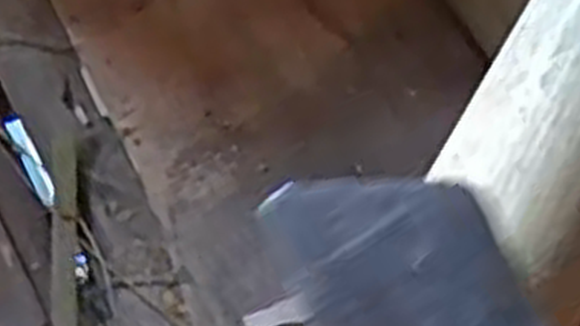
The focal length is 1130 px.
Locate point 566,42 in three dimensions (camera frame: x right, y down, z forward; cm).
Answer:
(10.0, -4.4, 40.2)

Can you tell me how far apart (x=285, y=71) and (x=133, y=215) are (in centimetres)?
20.1

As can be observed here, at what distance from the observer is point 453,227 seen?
0.352 meters

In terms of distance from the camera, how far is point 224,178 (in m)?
1.050

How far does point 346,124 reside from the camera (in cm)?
107.2

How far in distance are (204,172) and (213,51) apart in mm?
136

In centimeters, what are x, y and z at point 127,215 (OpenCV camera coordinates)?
(-14.8, 4.7, 104.4)

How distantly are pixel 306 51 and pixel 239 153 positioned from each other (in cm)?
12.2

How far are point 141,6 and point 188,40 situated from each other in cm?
6.0

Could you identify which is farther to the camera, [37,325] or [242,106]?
[242,106]

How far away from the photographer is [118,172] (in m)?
1.053

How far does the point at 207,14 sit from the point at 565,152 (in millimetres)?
792

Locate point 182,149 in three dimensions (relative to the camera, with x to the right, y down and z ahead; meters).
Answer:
(-0.100, -0.013, 1.065)

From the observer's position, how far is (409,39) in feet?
3.610

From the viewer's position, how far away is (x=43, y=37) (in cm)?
112.6

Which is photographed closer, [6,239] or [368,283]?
[368,283]

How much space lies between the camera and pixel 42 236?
40.51 inches

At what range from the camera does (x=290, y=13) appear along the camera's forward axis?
3.692ft

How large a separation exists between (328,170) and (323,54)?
11.3 centimetres

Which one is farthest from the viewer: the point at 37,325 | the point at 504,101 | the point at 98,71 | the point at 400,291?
the point at 98,71

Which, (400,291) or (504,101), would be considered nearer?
(400,291)

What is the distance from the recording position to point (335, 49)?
1086 millimetres

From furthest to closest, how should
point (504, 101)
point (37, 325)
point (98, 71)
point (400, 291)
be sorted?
point (98, 71) > point (37, 325) > point (504, 101) > point (400, 291)
